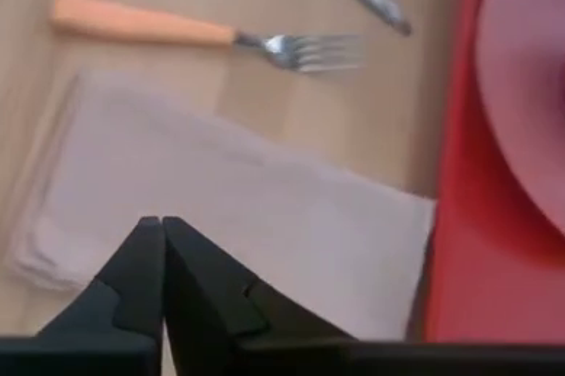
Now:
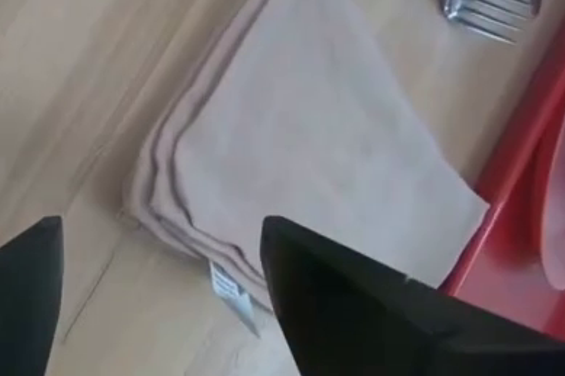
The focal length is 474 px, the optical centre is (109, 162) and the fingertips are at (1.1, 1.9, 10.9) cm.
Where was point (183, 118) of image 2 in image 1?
[35, 204]
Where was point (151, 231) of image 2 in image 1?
[28, 279]
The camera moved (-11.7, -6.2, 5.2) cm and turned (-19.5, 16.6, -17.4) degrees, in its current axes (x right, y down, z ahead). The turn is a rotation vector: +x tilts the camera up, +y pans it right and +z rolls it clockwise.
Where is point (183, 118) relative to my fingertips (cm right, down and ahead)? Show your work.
Same point in image 1: (35, 204)
Lens distortion: small
Without the rotation = (35, 204) rotated by (19.5, -16.6, 17.4) degrees = (-106, -14)
Shift in x = -106 - 183 = -289 px
Pixels from centre = -106 - 109 = -215 px
Depth = (focal length * move right - pixels from centre * move ahead) / shift = (474 * (-11.7) - (-215) * 5.2) / (-289) = (-5545.8 - (-1118)) / (-289) = -4427.8 / (-289) = 15.3 cm
Right of the camera = (x - centre x) * depth / focal length = (183 - 109) * 15.3 / 474 = 2.4 cm
Down from the camera = (y - centre y) * depth / focal length = (118 - 162) * 15.3 / 474 = -1.4 cm
Offset = (right, down, depth) - fingertips = (2.4, -1.4, 15.3) - (1.1, 1.9, 10.9) = (1.3, -3.3, 4.4) cm
Between the fingers? no
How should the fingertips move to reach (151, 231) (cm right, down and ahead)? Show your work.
Same point in image 1: (28, 279)
Lens distortion: small
Without the rotation = (28, 279) rotated by (19.5, -16.6, 17.4) degrees = (-131, 66)
Shift in x = -131 - 151 = -282 px
Pixels from centre = -131 - 109 = -240 px
Depth = (focal length * move right - pixels from centre * move ahead) / shift = (474 * (-11.7) - (-240) * 5.2) / (-282) = (-5545.8 - (-1248)) / (-282) = -4297.8 / (-282) = 15.2 cm
Right of the camera = (x - centre x) * depth / focal length = (151 - 109) * 15.2 / 474 = 1.3 cm
Down from the camera = (y - centre y) * depth / focal length = (231 - 162) * 15.2 / 474 = 2.2 cm
Offset = (right, down, depth) - fingertips = (1.3, 2.2, 15.2) - (1.1, 1.9, 10.9) = (0.2, 0.3, 4.3) cm
Between the fingers? no
